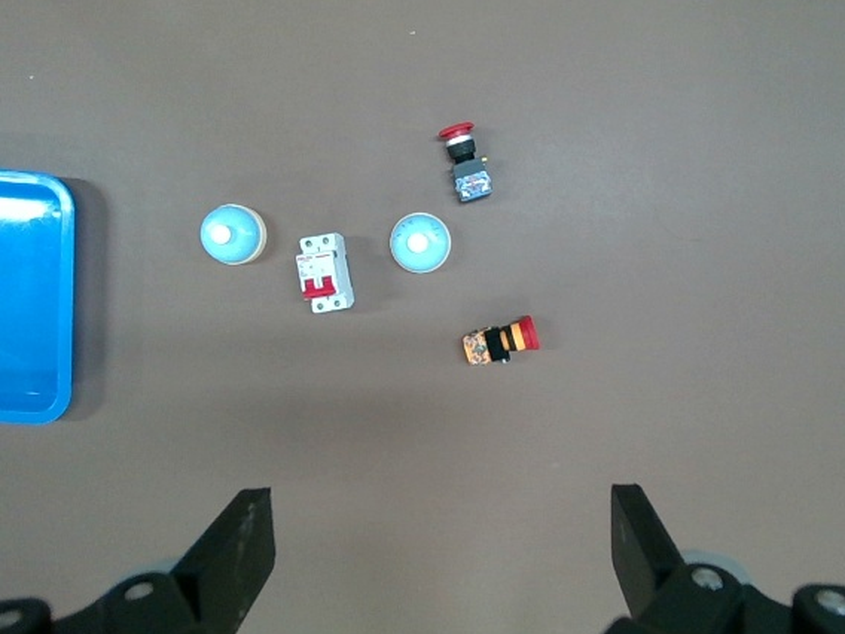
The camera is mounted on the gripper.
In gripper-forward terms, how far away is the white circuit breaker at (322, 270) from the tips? 40.3 cm
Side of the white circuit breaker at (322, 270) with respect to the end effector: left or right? left
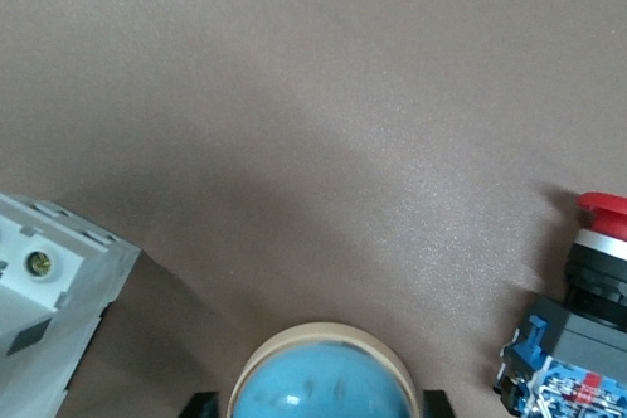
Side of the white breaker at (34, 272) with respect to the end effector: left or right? left
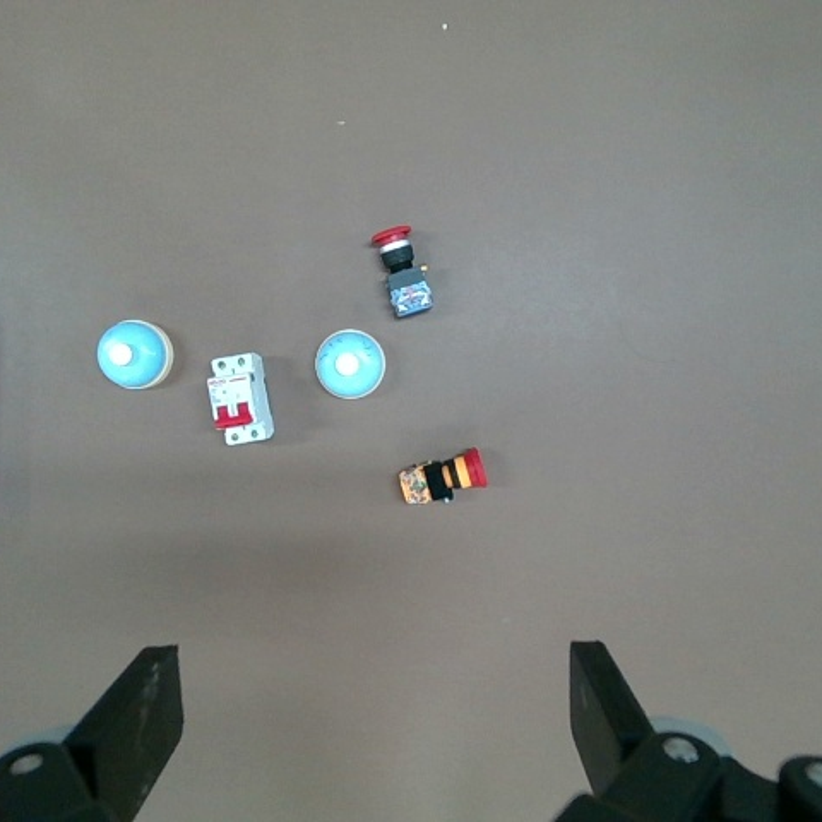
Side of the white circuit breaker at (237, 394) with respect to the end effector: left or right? left
